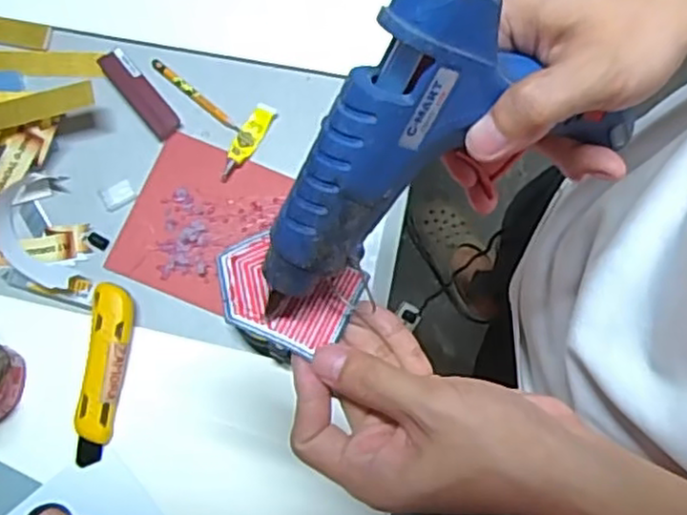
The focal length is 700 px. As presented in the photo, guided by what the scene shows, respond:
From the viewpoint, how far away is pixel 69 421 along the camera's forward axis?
0.583 m

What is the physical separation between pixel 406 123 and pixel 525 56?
63 mm

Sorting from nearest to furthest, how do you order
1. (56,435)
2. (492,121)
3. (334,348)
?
(492,121)
(334,348)
(56,435)

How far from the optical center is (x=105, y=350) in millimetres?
578

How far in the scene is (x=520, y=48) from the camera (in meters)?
0.284

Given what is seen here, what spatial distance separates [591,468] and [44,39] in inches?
23.87

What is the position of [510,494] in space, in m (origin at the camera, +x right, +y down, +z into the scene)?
(0.068, 0.096, 0.283)

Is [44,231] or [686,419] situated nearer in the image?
[686,419]

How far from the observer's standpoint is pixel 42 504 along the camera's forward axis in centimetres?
56.5

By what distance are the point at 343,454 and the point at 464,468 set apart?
0.190ft

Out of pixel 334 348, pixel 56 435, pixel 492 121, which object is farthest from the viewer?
pixel 56 435

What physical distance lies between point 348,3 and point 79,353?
49.4cm

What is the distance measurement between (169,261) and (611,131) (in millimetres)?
411

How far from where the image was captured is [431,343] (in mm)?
1312

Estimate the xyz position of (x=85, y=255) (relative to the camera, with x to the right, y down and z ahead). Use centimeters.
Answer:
(-22.7, -0.2, 61.5)

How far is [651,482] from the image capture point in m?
0.293

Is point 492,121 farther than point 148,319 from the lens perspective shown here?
No

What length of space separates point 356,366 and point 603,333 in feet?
0.465

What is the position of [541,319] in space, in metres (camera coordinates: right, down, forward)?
(0.131, 0.041, 0.459)

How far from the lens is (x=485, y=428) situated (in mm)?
283

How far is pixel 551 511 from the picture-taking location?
0.283 metres

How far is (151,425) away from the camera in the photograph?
0.578 meters
